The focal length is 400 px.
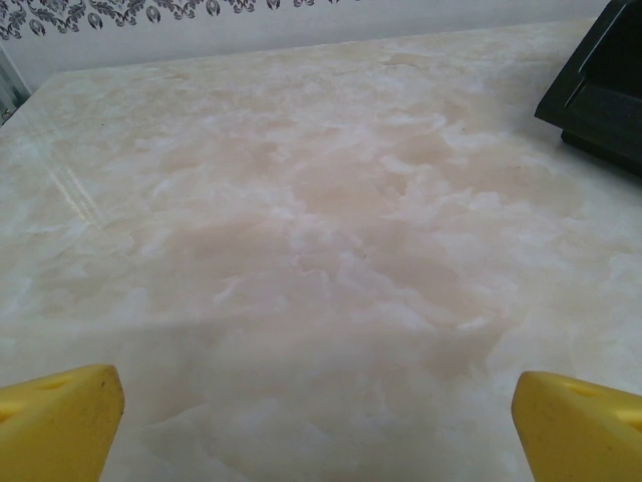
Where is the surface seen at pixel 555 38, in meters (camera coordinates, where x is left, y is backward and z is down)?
(-0.228, -0.370, -0.195)

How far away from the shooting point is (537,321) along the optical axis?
6.88 inches

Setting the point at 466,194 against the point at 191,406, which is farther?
the point at 466,194

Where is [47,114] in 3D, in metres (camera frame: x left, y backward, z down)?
(0.244, -0.356, -0.118)

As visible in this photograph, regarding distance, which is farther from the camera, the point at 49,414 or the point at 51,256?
the point at 51,256

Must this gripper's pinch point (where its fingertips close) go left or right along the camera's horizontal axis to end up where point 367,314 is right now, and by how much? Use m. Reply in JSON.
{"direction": "right", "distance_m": 0.024}

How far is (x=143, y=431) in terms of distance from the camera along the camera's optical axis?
158mm

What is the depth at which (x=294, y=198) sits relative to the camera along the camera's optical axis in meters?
0.246

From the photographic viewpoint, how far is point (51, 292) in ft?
0.694

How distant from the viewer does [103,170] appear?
288 mm

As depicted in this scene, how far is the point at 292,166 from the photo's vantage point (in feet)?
0.882

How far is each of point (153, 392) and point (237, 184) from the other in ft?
0.458

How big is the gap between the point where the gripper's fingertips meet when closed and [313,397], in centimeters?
7.3

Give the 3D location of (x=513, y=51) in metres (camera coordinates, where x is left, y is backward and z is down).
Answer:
(-0.183, -0.359, -0.177)

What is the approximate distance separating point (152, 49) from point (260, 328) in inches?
14.38

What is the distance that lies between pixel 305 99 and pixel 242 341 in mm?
225

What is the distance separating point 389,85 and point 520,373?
25.7cm

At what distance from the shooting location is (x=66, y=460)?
0.245 feet

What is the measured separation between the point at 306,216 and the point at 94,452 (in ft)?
0.550

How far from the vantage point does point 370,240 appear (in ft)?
0.712

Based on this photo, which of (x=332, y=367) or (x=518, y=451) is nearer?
(x=518, y=451)

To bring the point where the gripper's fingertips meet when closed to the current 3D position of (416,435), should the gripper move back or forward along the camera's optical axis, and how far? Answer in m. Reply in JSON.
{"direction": "forward", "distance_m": 0.054}

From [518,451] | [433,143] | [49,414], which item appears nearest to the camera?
[49,414]

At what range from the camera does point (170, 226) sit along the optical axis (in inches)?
9.43

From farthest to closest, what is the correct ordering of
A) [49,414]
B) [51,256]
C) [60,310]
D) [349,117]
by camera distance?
[349,117]
[51,256]
[60,310]
[49,414]

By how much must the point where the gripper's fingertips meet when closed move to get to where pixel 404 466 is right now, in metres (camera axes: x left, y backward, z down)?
(-0.032, -0.047, 0.046)

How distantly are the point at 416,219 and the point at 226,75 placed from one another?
10.10 inches
